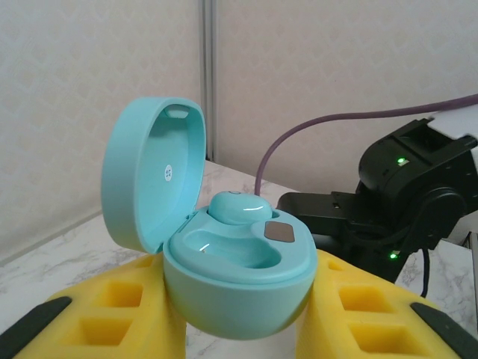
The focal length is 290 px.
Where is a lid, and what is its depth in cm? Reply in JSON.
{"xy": [154, 156], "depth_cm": 9.2}
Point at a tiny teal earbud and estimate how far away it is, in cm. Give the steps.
Location: (236, 209)
Edge pixels: (208, 208), (271, 208)
Apparent size = 271 − 208 = 63 px
Physical size ≈ 2.1 cm
Depth = focal length × physical size ÷ apparent size = 290 × 2.1 ÷ 63 = 9.7 cm
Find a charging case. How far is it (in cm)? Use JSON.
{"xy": [240, 280], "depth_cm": 6.5}
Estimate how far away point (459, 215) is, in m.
0.206
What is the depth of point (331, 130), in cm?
72.8
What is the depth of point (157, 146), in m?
0.093
